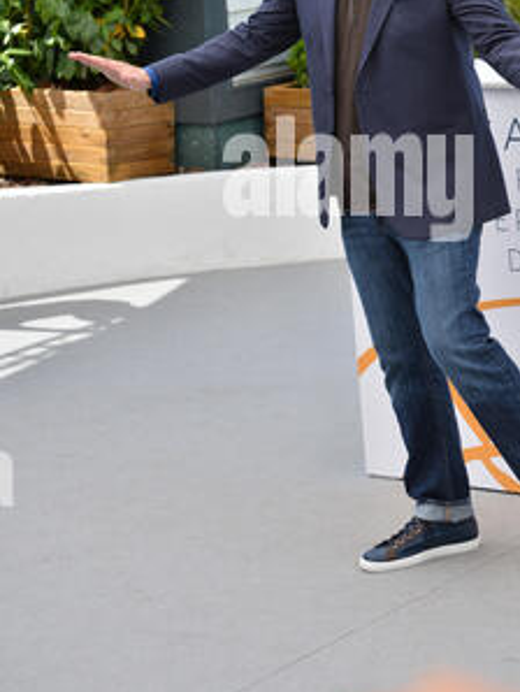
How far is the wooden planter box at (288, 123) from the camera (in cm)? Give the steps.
Edge pixels: (283, 83), (292, 162)
True size ≈ 30.9 cm
Size in pixels = √((292 − 283)² + (162 − 83)²) = 80 px
Focal length ≈ 1800 px
Depth = focal length × true size / size in pixels = 1800 × 30.9 / 80 = 695.2 cm
